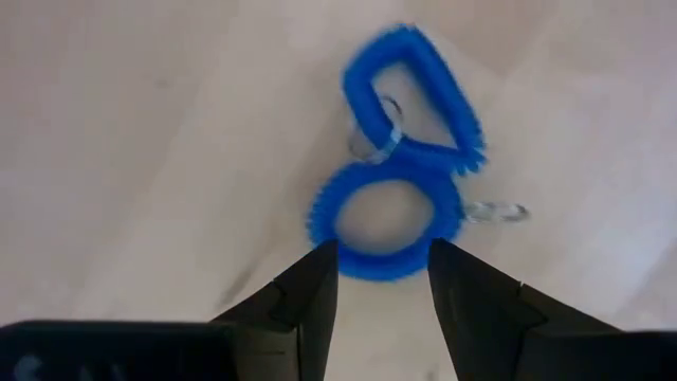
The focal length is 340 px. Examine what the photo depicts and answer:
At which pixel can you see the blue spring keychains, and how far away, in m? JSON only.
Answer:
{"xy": [391, 216], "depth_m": 0.135}

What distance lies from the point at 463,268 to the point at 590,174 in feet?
0.301

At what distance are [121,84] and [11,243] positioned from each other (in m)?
0.078

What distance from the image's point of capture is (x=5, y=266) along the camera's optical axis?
13.5 centimetres

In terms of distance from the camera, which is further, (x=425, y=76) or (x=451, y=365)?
(x=451, y=365)

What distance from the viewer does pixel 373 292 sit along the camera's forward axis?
0.140 metres

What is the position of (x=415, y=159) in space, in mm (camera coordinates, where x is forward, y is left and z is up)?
(117, -25, 12)

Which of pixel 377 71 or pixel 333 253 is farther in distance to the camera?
pixel 377 71

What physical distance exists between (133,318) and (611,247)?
199 mm

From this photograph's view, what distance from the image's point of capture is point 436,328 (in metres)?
0.143

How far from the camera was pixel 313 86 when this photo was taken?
12.7cm

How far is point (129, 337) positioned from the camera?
35 mm

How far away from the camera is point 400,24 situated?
12.4cm

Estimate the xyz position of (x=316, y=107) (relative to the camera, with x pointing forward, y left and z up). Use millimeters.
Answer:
(128, 9, 33)

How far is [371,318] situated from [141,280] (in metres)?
0.095

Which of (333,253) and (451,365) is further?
(451,365)

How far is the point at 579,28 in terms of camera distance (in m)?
0.126

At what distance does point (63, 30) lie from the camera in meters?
0.122
